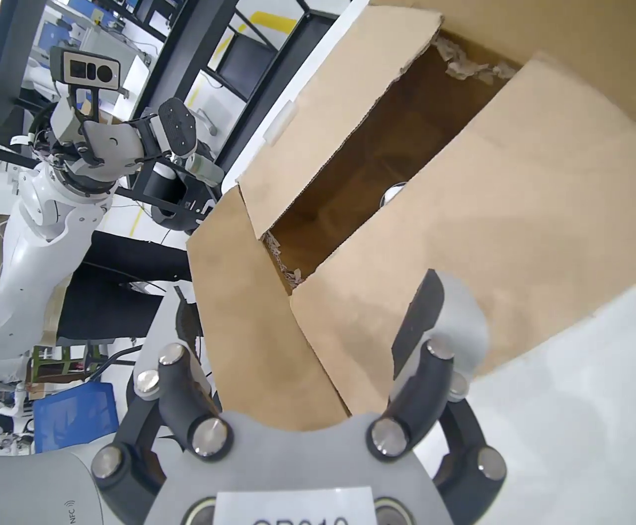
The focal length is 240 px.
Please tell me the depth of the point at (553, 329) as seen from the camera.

around 4.6 inches

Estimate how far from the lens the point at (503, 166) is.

around 5.5 inches

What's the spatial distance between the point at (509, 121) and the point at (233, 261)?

around 10.6 inches

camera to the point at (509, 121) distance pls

around 5.4 inches

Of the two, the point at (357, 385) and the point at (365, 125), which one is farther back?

the point at (365, 125)

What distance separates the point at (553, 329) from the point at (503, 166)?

around 3.7 inches

